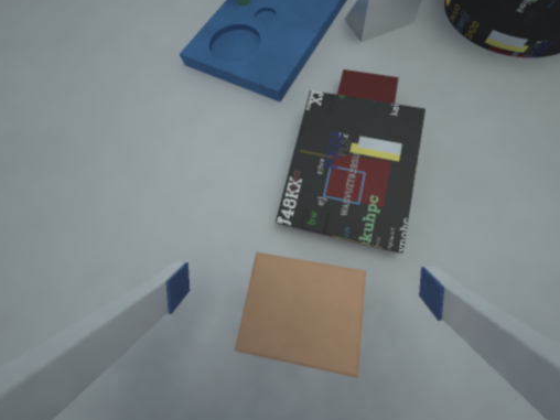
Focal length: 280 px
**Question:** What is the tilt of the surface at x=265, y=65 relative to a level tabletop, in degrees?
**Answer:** 0°.

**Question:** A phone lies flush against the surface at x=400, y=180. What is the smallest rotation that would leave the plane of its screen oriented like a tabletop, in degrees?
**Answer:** 8°.

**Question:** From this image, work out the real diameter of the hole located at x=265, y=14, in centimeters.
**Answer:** 2 centimeters.

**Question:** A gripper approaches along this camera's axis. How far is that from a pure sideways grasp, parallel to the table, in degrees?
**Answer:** 71°.

